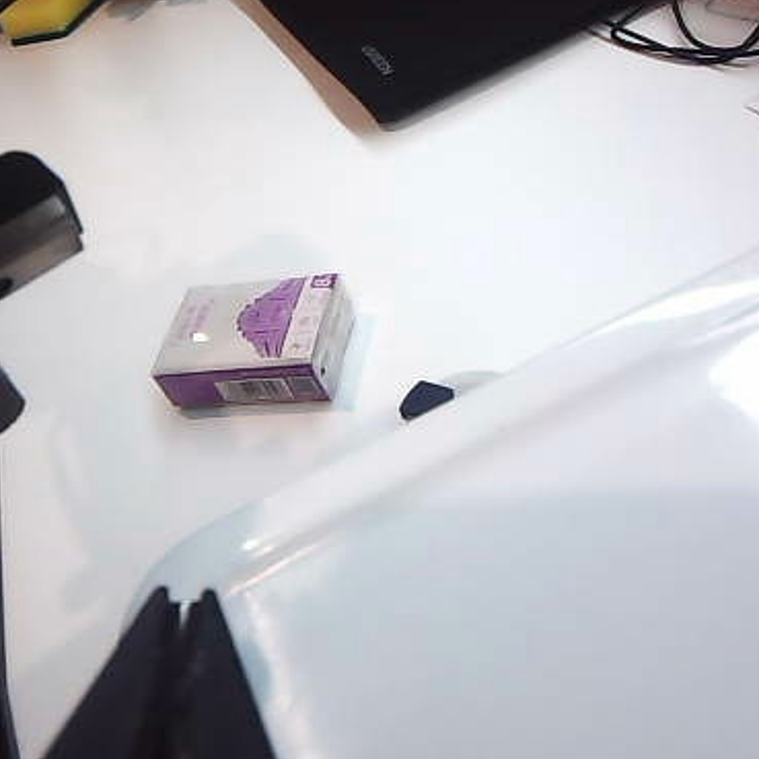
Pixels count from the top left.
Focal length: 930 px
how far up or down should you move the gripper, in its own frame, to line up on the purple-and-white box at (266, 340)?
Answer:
147 millimetres down.
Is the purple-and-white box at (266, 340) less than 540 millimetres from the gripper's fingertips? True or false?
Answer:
True.
